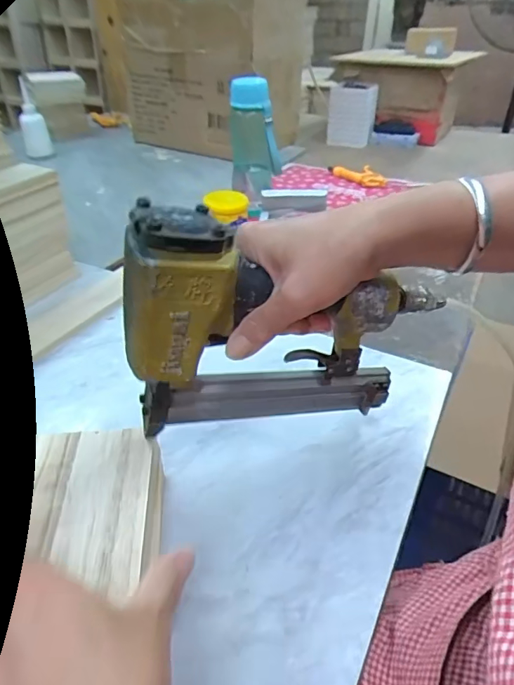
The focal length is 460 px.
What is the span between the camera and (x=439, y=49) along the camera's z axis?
4.205ft

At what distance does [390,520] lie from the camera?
366 millimetres

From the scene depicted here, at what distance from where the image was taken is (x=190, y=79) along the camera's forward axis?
111.5 cm

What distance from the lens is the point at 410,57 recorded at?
126.6 cm

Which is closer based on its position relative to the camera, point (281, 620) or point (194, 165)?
point (281, 620)

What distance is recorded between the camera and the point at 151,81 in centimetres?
117.0

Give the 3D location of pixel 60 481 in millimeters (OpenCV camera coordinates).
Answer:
(-138, 98, 324)

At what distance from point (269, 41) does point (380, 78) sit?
40.5cm

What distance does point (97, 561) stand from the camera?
278 mm

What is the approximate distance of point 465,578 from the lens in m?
0.335

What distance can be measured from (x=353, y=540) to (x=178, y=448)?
172mm

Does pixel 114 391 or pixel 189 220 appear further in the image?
pixel 114 391

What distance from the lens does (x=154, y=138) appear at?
1.254m

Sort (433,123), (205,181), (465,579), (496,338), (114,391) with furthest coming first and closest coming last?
1. (433,123)
2. (205,181)
3. (496,338)
4. (114,391)
5. (465,579)

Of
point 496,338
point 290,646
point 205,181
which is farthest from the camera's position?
point 205,181

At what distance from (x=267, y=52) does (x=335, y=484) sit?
1022mm

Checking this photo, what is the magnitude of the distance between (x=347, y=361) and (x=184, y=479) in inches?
6.85

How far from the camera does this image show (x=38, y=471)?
335 mm

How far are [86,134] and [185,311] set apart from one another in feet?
4.342

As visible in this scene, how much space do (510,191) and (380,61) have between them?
1.264 meters

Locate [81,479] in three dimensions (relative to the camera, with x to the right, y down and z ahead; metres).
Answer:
(-0.122, 0.095, 0.322)

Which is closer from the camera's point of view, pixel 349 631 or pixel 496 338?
pixel 349 631

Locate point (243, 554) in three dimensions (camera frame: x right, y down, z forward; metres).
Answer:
(-0.010, 0.159, 0.347)
